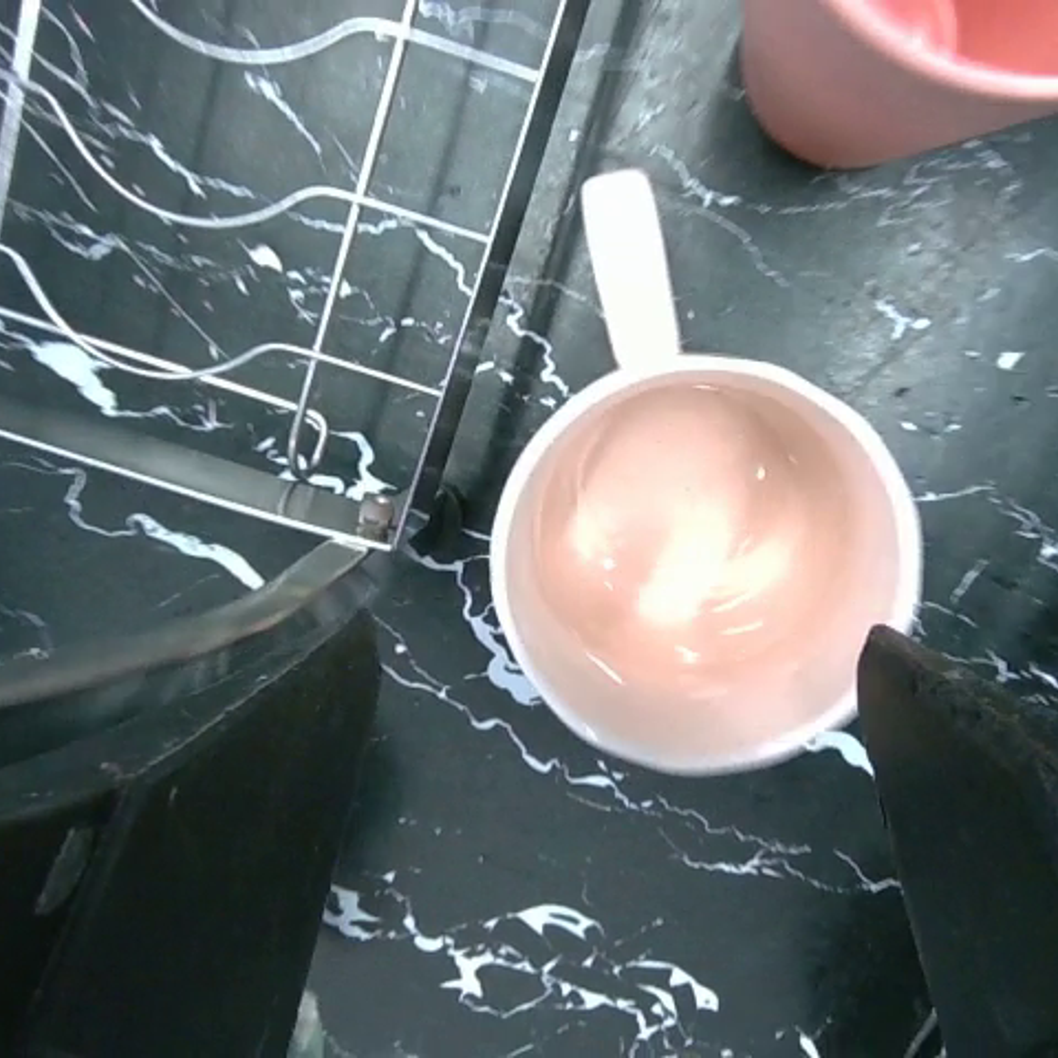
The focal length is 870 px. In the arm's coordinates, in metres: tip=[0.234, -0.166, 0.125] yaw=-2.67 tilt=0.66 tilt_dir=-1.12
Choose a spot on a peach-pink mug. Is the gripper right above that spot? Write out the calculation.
Peach-pink mug: at (856, 82)
Where the gripper would land: (614, 515)
Gap right in the picture ≈ 0.040 m
Gap up in the picture ≈ 0.094 m
Picture right, in the arm's axes = (cos(yaw), sin(yaw)) = (cos(-2.67), sin(-2.67)) = (-0.891, -0.454)
Picture up, in the arm's axes = (-sin(yaw), cos(yaw)) = (0.454, -0.891)
Move = gap right * picture right + gap up * picture up = 0.040 * (-0.891, -0.454) + 0.094 * (0.454, -0.891) = (0.007, -0.102) m
Target = tip + move = (0.234, -0.166) + (0.007, -0.102) = (0.241, -0.268) m
Distance to move = sqrt(0.007^2 + (-0.102)^2) = 0.102 m
Lined up (within 0.02 m)? 0.102 >= 0.02, so no
